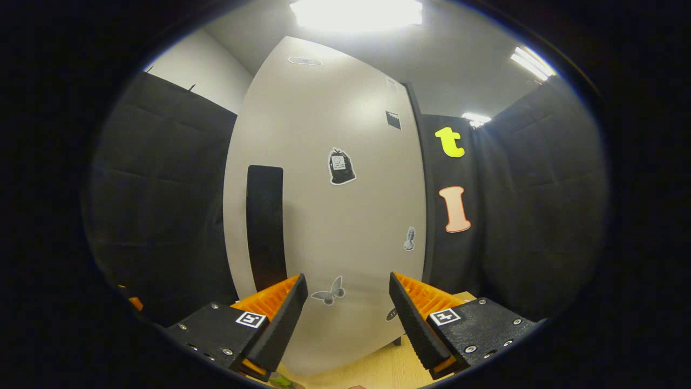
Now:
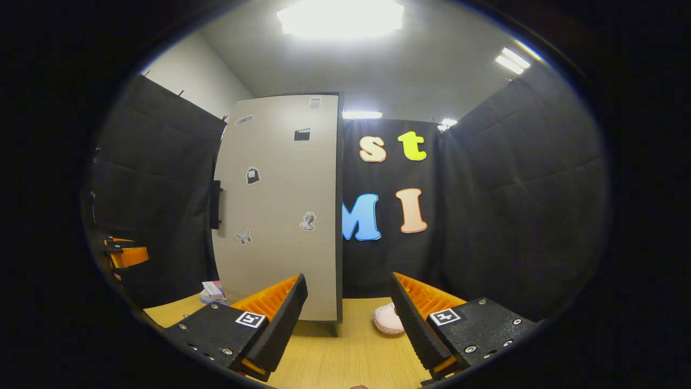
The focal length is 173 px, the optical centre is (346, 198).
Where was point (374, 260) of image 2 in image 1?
hidden
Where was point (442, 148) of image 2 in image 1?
[478, 145]
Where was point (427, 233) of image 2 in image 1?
[470, 232]
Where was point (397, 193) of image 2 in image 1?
[440, 191]
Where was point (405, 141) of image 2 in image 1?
[442, 137]
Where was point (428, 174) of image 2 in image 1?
[468, 172]
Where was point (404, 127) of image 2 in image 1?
[440, 122]
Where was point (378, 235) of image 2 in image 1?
hidden
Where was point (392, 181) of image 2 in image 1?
[435, 179]
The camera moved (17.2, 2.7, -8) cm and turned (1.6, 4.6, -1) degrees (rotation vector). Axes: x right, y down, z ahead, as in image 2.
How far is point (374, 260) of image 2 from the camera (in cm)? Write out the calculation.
Match in image 1: hidden, so can't triangulate
Depth by eye ≈ 93.3 cm
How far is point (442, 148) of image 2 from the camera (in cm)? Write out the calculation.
Match in image 1: (478, 145)
Lens distortion: too large to triangulate
Depth by eye ≈ 109.7 cm
